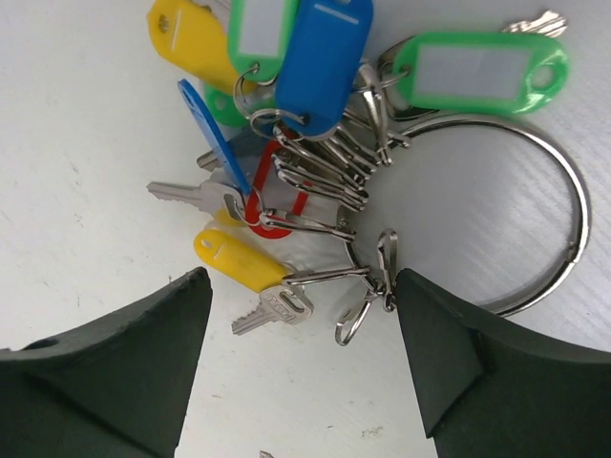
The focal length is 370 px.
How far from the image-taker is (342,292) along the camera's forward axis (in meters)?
0.168

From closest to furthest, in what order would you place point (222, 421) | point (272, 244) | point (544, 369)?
1. point (544, 369)
2. point (272, 244)
3. point (222, 421)

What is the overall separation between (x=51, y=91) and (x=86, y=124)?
0.021 metres

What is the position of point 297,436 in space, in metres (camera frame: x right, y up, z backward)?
(-0.006, -0.127, -0.228)

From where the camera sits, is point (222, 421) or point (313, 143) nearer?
point (313, 143)

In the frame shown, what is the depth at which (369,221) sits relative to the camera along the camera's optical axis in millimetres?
148

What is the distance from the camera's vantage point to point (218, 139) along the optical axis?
127 mm

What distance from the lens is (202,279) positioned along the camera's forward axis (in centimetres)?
13.6

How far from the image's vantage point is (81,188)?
0.625 ft

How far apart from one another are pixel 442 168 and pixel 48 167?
0.192 metres

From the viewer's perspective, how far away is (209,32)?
0.123m

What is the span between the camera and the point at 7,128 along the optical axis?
18.7 cm

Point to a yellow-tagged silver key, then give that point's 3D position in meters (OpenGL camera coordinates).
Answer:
(272, 309), at (-0.017, -0.039, -0.184)

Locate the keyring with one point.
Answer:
(570, 197)

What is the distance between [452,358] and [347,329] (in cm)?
8.6

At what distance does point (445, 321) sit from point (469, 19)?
87 millimetres

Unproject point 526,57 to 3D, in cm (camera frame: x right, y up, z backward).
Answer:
(6.2, 5.0, -10.5)

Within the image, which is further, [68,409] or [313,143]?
[313,143]

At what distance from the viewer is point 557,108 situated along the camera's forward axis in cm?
11.1
